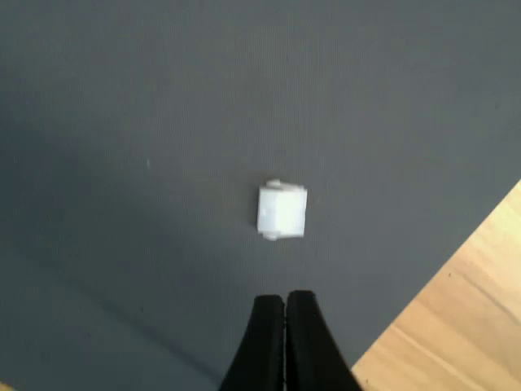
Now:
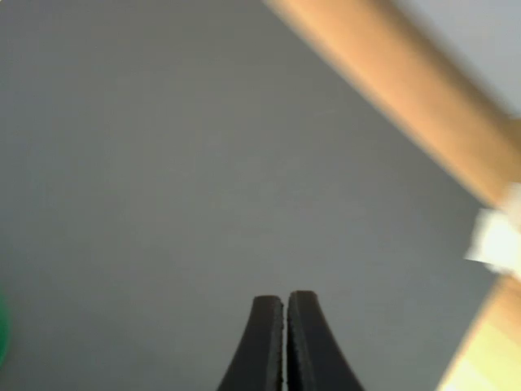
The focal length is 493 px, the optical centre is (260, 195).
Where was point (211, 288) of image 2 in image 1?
[155, 48]
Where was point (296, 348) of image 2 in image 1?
on the gripper
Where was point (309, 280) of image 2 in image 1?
[284, 38]
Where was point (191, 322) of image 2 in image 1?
[135, 90]
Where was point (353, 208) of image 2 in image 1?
out of view
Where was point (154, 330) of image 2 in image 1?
[89, 99]
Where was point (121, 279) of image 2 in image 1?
[39, 34]
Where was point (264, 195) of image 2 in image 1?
out of view
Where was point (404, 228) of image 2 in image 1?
out of view
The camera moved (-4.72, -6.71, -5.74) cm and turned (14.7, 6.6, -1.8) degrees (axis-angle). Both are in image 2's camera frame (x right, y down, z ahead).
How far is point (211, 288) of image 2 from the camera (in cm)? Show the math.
In image 1: (155, 48)
Lens distortion: small
Corrected for the turn = (155, 48) rotated by (-14.7, -6.6, 1.8) degrees = (102, 172)
Parallax in y = 172 - 288 = -116 px
Pixels from centre = 172 - 195 = -23 px
Depth = (focal length * move down - pixels from centre * move ahead) / parallax = (493 * (-6.71) - (-23) * (-5.74)) / (-116) = (-3308.03 - 132.02) / (-116) = -3440.05 / (-116) = 29.7 cm
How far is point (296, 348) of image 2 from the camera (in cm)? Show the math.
In image 1: it moves with the camera, so can't triangulate
Depth by eye: about 15.0 cm
